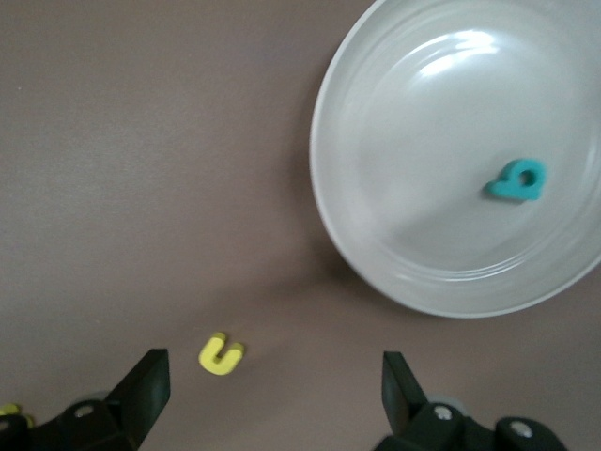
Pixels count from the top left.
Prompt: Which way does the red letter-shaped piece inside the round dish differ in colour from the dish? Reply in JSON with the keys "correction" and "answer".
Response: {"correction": "The piece inside the dish is teal, not red.", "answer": "The piece is teal, while the dish is a pale whitish colour."}

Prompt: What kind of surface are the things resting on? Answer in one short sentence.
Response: They are on a plain, smooth brownish-grey surface.

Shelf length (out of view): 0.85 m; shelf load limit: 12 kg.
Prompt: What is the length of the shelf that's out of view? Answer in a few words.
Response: 0.85 m

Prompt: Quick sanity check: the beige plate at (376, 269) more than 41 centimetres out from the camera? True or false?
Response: false

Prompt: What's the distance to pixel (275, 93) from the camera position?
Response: approx. 21 centimetres

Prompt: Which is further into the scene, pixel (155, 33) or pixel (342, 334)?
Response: pixel (342, 334)

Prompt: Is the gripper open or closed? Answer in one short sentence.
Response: The gripper is open, with its two black fingers spread apart.

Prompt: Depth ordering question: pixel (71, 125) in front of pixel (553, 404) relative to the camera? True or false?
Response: true

